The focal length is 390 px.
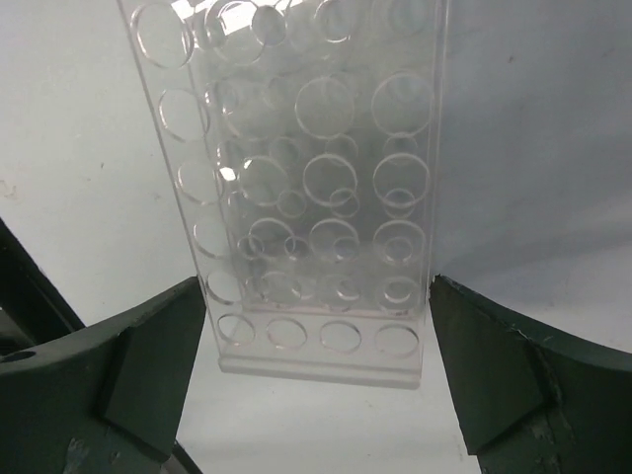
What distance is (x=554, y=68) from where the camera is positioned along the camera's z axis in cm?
10.8

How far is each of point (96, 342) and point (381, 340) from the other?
0.390 ft

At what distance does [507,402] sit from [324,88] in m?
0.101

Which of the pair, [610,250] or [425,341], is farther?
[425,341]

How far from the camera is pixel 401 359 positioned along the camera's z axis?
0.580 ft

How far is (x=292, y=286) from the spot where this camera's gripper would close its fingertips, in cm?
1.9

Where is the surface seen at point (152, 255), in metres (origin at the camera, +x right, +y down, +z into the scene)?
(-0.075, 0.007, 0.172)

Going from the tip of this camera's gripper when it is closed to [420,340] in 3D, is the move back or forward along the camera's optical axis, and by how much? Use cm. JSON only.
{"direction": "forward", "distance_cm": 1.9}

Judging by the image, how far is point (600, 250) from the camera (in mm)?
133

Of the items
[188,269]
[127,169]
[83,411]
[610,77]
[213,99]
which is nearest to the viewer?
[83,411]

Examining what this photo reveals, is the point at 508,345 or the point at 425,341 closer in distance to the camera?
the point at 508,345

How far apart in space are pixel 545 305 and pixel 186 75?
0.512 ft

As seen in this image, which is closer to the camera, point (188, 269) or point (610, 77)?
point (610, 77)

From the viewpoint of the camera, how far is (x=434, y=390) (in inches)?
7.26

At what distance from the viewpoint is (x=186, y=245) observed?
0.542ft

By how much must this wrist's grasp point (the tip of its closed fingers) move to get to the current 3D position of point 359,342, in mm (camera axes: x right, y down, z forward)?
(19, 29, 25)

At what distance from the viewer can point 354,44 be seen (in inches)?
4.49

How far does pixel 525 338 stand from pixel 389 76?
8.2 centimetres

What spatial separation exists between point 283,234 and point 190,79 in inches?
2.52

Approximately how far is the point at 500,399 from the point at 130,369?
88mm

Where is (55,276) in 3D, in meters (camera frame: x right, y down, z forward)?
(-0.133, 0.018, 0.191)

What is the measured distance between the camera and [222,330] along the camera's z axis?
0.185m

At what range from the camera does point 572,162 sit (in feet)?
0.393

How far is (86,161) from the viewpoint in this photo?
0.500ft

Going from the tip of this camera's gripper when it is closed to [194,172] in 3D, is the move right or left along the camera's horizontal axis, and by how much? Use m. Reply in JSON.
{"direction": "left", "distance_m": 0.047}

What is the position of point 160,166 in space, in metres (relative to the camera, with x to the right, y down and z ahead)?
(-0.061, -0.028, 0.147)

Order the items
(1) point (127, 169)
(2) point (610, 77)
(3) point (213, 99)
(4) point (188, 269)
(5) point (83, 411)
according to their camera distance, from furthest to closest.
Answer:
1. (4) point (188, 269)
2. (1) point (127, 169)
3. (3) point (213, 99)
4. (2) point (610, 77)
5. (5) point (83, 411)
